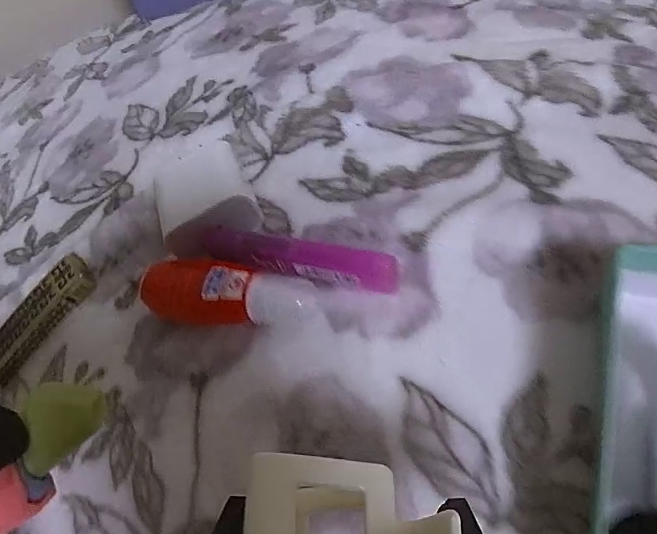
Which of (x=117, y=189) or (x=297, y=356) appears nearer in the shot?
(x=297, y=356)

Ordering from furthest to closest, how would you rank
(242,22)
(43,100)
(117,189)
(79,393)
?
(43,100)
(242,22)
(117,189)
(79,393)

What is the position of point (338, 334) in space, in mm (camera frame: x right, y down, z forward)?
(4, 25, 186)

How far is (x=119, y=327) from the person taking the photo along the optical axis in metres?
0.217

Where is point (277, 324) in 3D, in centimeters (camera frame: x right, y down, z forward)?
(-2.0, 2.3, 19.4)

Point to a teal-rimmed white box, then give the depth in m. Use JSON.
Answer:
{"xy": [610, 376], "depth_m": 0.126}

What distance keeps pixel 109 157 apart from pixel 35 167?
0.082 m

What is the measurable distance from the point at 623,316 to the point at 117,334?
0.214 m

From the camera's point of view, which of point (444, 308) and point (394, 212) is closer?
point (444, 308)

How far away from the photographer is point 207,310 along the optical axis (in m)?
0.188

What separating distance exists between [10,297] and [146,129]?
0.130m

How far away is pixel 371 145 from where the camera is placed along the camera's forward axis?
0.753 feet

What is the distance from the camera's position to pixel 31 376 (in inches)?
8.64

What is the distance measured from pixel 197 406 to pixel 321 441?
54 mm

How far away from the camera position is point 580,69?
22.5cm

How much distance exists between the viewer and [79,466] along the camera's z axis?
18.7cm

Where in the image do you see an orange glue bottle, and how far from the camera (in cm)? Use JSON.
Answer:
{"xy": [212, 293], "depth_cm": 18.7}

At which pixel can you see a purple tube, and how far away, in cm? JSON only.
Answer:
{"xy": [309, 264], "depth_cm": 18.9}

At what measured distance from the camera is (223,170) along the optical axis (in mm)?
212

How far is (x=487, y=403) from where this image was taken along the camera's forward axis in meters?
0.158
